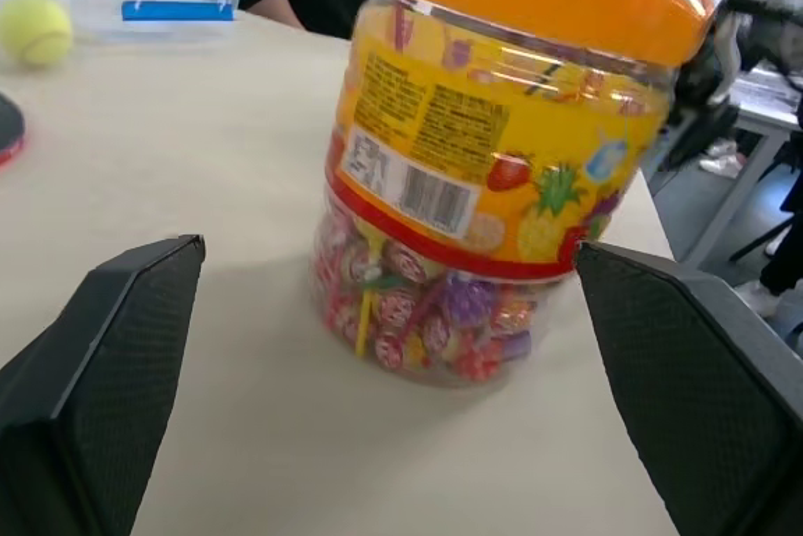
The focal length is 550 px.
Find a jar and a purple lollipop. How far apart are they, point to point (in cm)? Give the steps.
Jar: pixel (529, 21), depth ~ 16.0 cm
Purple lollipop: pixel (470, 300), depth ~ 21.0 cm
Difference in the image plane ~ 8.9 cm
Depth difference = 21.0 - 16.0 = 5.0 cm
Straight-line distance = sqrt(difference in the image plane**2 + depth difference**2) = sqrt(8.9**2 + 5.0**2) = 10.2 cm
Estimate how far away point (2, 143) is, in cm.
32.4
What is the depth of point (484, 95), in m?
0.169
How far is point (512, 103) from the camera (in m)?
0.167
